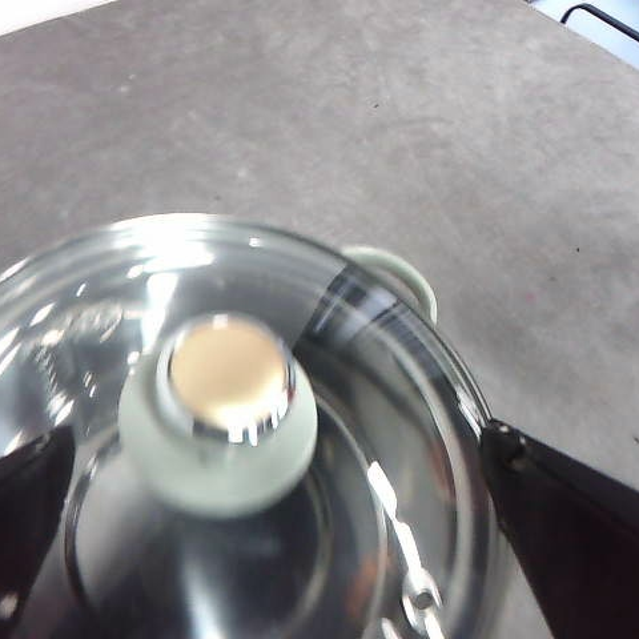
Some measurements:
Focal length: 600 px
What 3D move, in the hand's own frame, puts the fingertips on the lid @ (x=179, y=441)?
Left by 34 millimetres, down by 38 millimetres and forward by 61 millimetres.
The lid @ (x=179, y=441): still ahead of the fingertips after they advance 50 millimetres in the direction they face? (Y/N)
Y.
